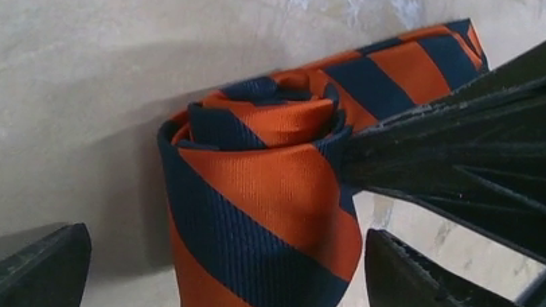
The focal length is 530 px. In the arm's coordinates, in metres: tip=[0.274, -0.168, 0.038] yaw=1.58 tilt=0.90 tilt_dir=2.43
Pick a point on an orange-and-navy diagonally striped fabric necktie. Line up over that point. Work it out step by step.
Orange-and-navy diagonally striped fabric necktie: pixel (264, 226)
Going straight down, the gripper lands at: (224, 237)
Offset right in the picture ≈ -0.001 m
Offset up in the picture ≈ 0.009 m
Picture right, in the arm's axes = (cos(yaw), sin(yaw)) = (cos(1.58), sin(1.58)) = (-0.009, 1.000)
Picture up, in the arm's axes = (-sin(yaw), cos(yaw)) = (-1.000, -0.009)
Move = offset right · picture right + offset up · picture up = -0.001 · (-0.009, 1.000) + 0.009 · (-1.000, -0.009) = (-0.009, -0.001) m
Goal = tip + move = (0.274, -0.168) + (-0.009, -0.001) = (0.265, -0.169) m
Length of the move = √((-0.009)² + (-0.001)²) = 0.009 m
Lined up before moving (within 0.02 m)? 0.009 < 0.02, so yes
